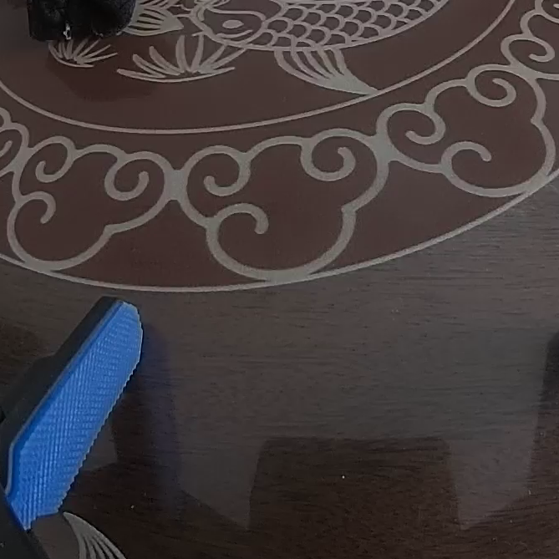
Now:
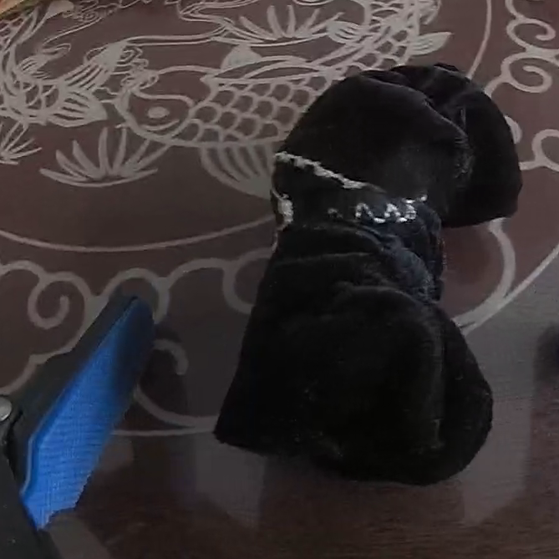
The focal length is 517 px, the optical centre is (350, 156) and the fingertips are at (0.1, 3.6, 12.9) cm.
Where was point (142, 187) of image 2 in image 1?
[220, 81]
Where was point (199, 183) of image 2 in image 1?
[275, 78]
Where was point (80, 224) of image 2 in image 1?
[158, 112]
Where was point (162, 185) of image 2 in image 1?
[239, 80]
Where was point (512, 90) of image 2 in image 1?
[545, 21]
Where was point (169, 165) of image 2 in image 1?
[245, 64]
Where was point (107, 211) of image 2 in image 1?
[185, 101]
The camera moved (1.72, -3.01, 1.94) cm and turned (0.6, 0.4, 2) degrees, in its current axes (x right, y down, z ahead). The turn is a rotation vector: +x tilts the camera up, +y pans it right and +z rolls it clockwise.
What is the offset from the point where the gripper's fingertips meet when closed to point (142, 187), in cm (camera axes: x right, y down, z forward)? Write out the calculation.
In image 1: (220, 81)
Lens distortion: large, but it mostly cancels out here
Without the rotation = (220, 81) rotated by (-0.6, -0.4, -2) degrees = (214, 91)
Shift in y = 91 − 187 = -96 px
Pixels from centre = 91 − 156 = -65 px
Depth = (focal length × move down − pixels from centre × move ahead) ÷ shift = (517 × (-3.01) − (-65) × 1.94) ÷ (-96) = (-1556.17 − (-126.1)) ÷ (-96) = -1430.07 ÷ (-96) = 14.9 cm
Right of the camera ≈ -6.4 cm
Down from the camera ≈ 1.0 cm
From the fingertips = (right, down, depth) − fingertips = (-6.4, 1.0, 14.9) − (0.1, 3.6, 12.9) = (-6.5, -2.6, 2.0) cm
Between the fingers? no
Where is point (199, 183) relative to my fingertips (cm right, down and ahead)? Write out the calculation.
In image 1: (275, 78)
Lens distortion: small
Without the rotation = (275, 78) rotated by (-0.6, -0.4, -2) degrees = (269, 86)
Shift in y = 86 − 183 = -97 px
Pixels from centre = 86 − 156 = -70 px
Depth = (focal length × move down − pixels from centre × move ahead) ÷ shift = (517 × (-3.01) − (-70) × 1.94) ÷ (-97) = (-1556.17 − (-135.8)) ÷ (-97) = -1420.37 ÷ (-97) = 14.6 cm
Right of the camera = (x − centre x) × depth ÷ focal length = (199 − 350) × 14.6 ÷ 517 = -4.3 cm
Down from the camera = (y − centre y) × depth ÷ focal length = (183 − 156) × 14.6 ÷ 517 = 0.8 cm
From the fingertips = (right, down, depth) − fingertips = (-4.3, 0.8, 14.6) − (0.1, 3.6, 12.9) = (-4.4, -2.8, 1.7) cm
Between the fingers? no
